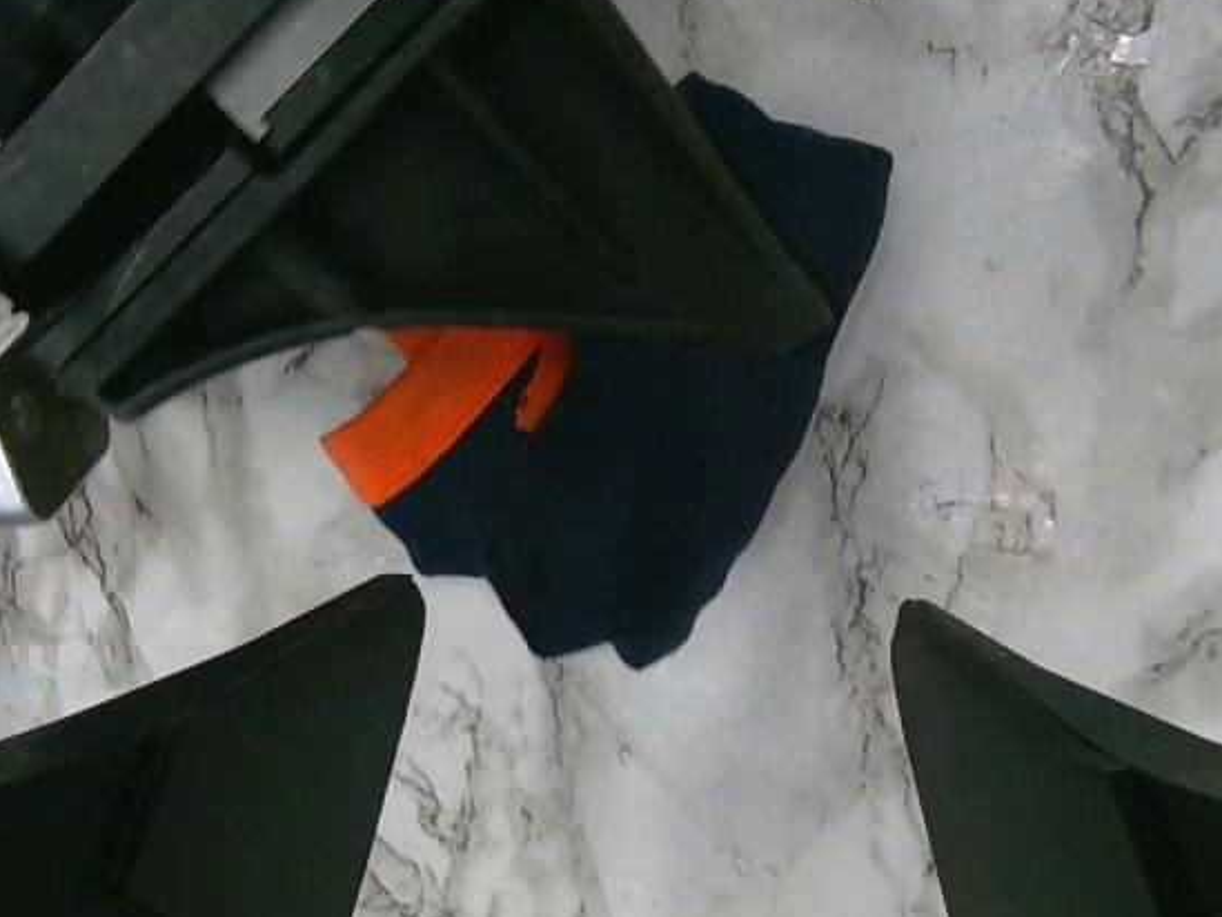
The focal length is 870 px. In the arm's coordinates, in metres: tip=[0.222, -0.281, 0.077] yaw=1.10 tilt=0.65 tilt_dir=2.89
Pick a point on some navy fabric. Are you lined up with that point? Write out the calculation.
Navy fabric: at (608, 519)
Going straight down, the gripper lands at: (670, 567)
Gap right in the image ≈ -0.013 m
Gap up in the image ≈ 0.009 m
Image right, in the arm's axes = (cos(yaw), sin(yaw)) = (cos(1.10), sin(1.10)) = (0.454, 0.891)
Image up, in the arm's axes = (-sin(yaw), cos(yaw)) = (-0.891, 0.454)
Move = gap right · image right + gap up · image up = -0.013 · (0.454, 0.891) + 0.009 · (-0.891, 0.454) = (-0.014, -0.007) m
Target = tip + move = (0.222, -0.281) + (-0.014, -0.007) = (0.208, -0.288) m
Length of the move = √((-0.014)² + (-0.007)²) = 0.016 m
Lined up (within 0.02 m)? 0.016 < 0.02, so yes
